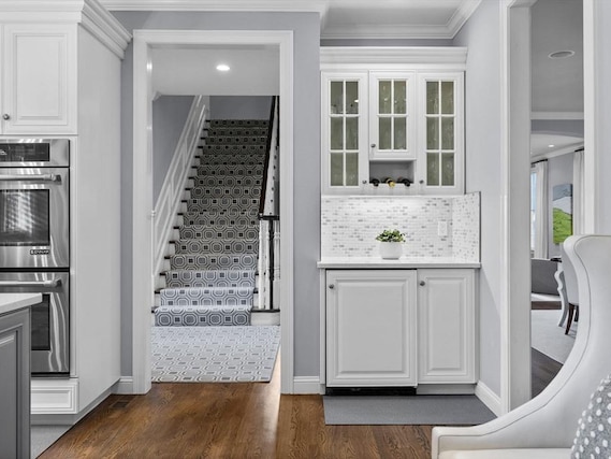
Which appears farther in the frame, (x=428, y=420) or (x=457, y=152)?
(x=457, y=152)

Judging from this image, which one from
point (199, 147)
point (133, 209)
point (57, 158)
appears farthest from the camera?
point (199, 147)

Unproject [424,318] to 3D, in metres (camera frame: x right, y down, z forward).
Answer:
(0.81, 0.60, 3.37)

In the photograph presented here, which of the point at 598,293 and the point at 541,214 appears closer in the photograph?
the point at 598,293

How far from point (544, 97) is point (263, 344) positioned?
16.1 feet

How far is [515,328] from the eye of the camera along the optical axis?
2861mm

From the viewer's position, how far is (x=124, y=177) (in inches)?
137

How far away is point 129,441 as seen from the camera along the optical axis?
2.71 m

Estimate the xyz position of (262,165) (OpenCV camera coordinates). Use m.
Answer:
(-0.69, -1.03, 8.03)

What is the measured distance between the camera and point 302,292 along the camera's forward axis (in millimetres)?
3480

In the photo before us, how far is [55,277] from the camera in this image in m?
2.90

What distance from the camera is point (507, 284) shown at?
2.88 meters

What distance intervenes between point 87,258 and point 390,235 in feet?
6.64

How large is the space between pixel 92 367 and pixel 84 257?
2.23 ft

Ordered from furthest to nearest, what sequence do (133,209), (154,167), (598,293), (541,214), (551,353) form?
(541,214), (154,167), (551,353), (133,209), (598,293)

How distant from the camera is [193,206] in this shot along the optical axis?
7.43 metres

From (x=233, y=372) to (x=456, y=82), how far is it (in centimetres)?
278

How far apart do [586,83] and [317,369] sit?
7.83ft

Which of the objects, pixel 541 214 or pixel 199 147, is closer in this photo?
pixel 199 147

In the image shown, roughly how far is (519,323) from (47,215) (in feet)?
9.10

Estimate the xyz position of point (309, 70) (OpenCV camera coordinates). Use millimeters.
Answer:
(31, -1112, 3508)

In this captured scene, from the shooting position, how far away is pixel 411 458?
2.47 metres

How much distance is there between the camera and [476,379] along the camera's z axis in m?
3.38
